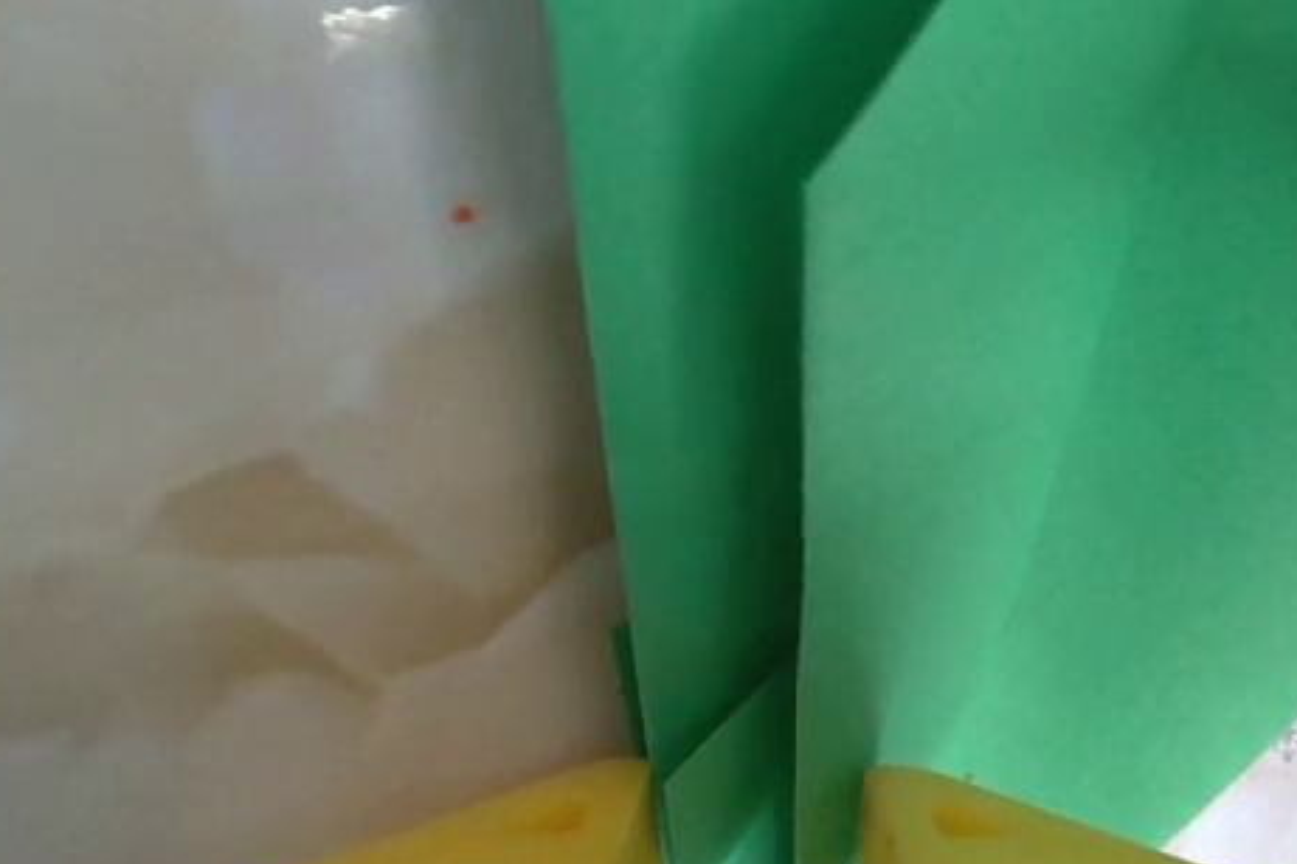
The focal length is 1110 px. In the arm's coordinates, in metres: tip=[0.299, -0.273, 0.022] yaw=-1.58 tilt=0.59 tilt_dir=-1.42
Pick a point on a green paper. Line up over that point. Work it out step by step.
Green paper: at (1140, 291)
Going straight down, the gripper lands at: (733, 782)
Error right in the image ~ 0.044 m
Error up in the image ~ 0.039 m
Image right, in the arm's axes = (cos(yaw), sin(yaw)) = (cos(-1.58), sin(-1.58)) = (-0.009, -1.000)
Image up, in the arm's axes = (-sin(yaw), cos(yaw)) = (1.000, -0.009)
Move = error right * image right + error up * image up = 0.044 * (-0.009, -1.000) + 0.039 * (1.000, -0.009) = (0.039, -0.044) m
Goal = tip + move = (0.299, -0.273) + (0.039, -0.044) = (0.338, -0.317) m
Length of the move = sqrt(0.039**2 + (-0.044)**2) = 0.059 m
Lined up before moving (within 0.02 m)? 0.059 >= 0.02, so no
